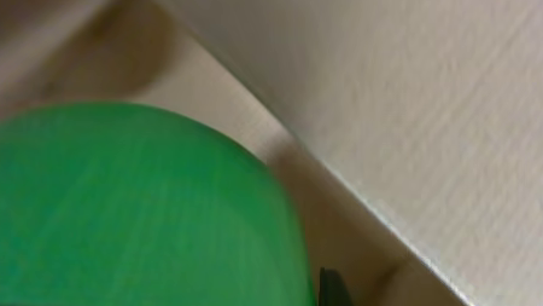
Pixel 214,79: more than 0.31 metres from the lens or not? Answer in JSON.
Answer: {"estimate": false}
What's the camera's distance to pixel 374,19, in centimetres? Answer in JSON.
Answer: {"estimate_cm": 8.6}
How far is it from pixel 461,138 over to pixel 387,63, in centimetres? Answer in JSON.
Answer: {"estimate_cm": 2.7}
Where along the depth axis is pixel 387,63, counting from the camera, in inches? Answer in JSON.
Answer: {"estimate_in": 3.5}
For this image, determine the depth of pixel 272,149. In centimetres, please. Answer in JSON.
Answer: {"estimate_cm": 18.7}
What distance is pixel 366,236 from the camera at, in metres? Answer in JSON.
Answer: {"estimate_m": 0.199}
